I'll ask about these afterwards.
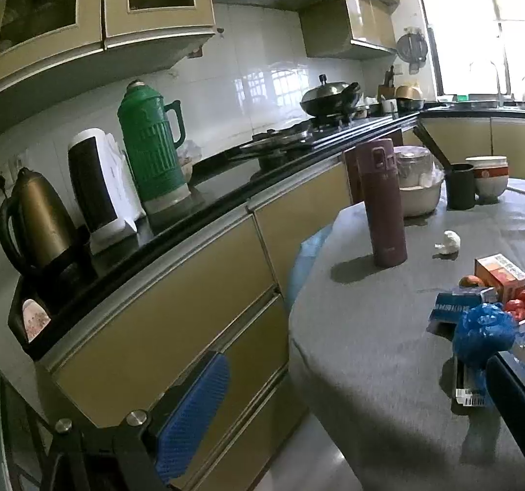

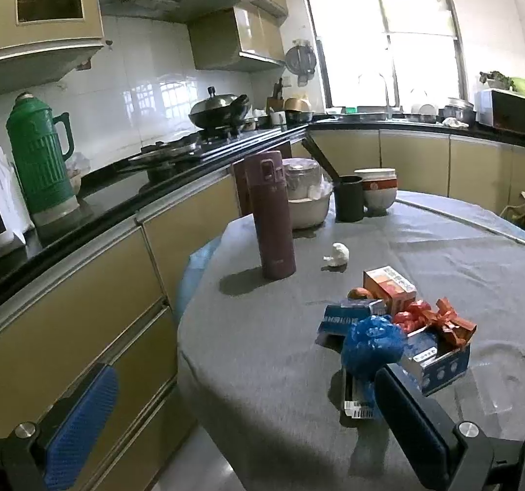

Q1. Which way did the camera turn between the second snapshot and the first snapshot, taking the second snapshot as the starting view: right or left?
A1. left

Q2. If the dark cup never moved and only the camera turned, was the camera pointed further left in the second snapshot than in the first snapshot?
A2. no

